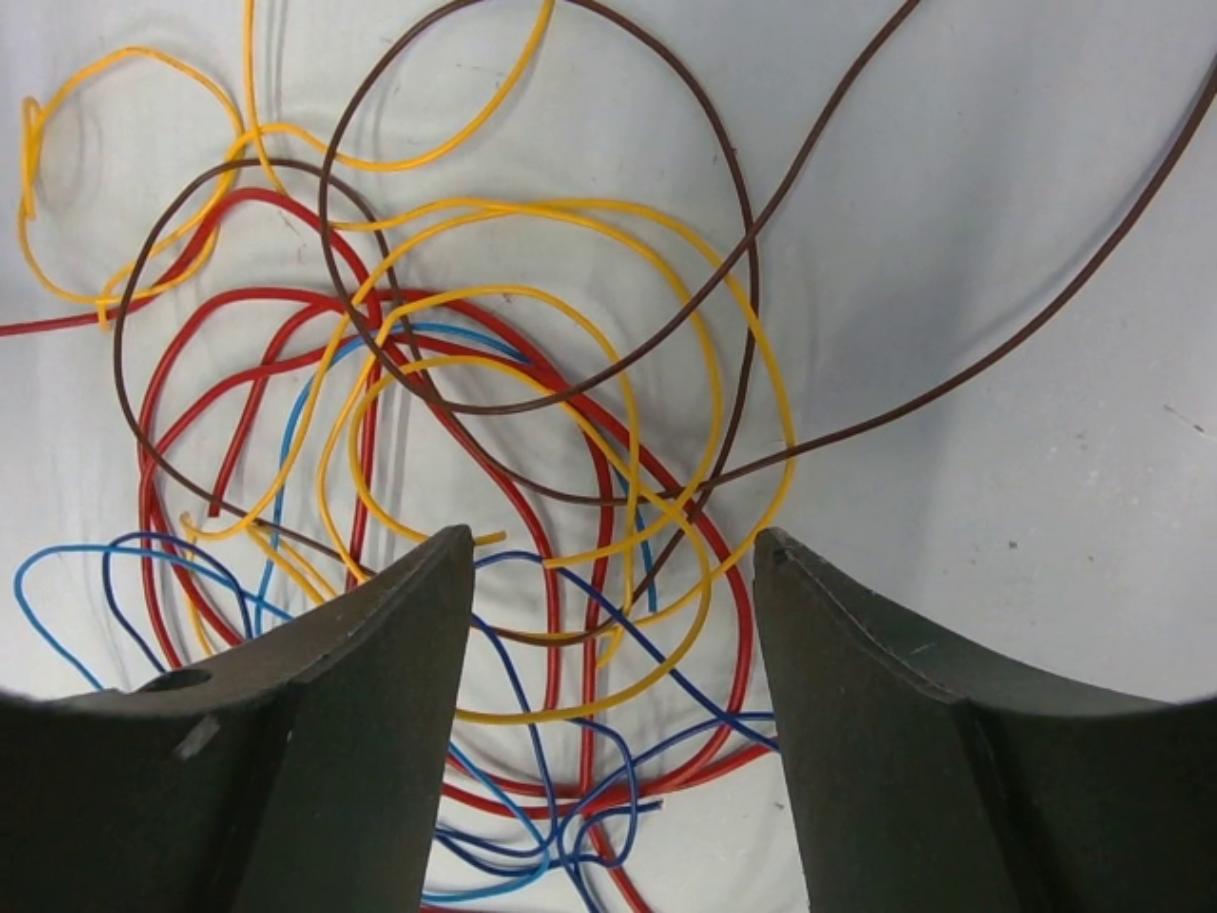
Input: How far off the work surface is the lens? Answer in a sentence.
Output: It's 16.4 centimeters up.
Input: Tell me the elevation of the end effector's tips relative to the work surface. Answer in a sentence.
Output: The drop is 3.3 centimeters.
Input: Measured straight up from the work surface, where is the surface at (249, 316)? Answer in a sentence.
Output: It's 0.0 centimeters up.
